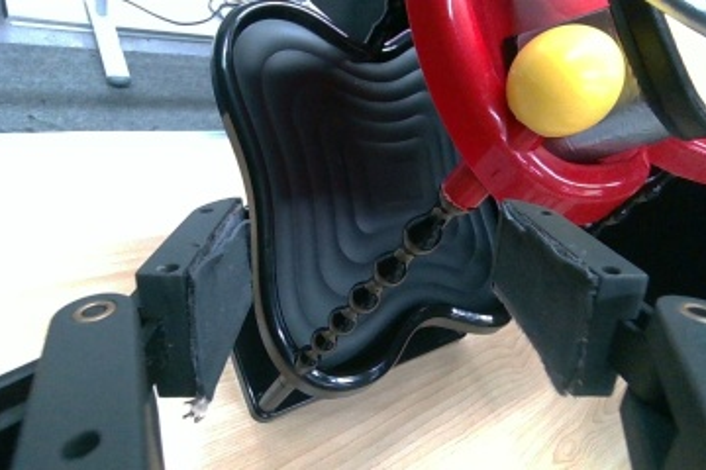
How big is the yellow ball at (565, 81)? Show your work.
Real size ~ 3.0 cm
Opposite edges: (542, 33), (588, 126)
Apparent size = sqrt((588 - 542)**2 + (126 - 33)**2) = 104 px
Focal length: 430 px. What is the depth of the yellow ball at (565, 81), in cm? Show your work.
Distance = focal length * real size / apparent size = 430 * 3.0 / 104 = 12.4 cm
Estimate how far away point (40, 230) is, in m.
0.371
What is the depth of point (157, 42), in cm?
159.7
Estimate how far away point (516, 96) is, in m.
0.127
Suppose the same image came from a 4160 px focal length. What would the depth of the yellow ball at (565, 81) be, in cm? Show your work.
Distance = focal length * real size / apparent size = 4160 * 3.0 / 104 = 120.0 cm
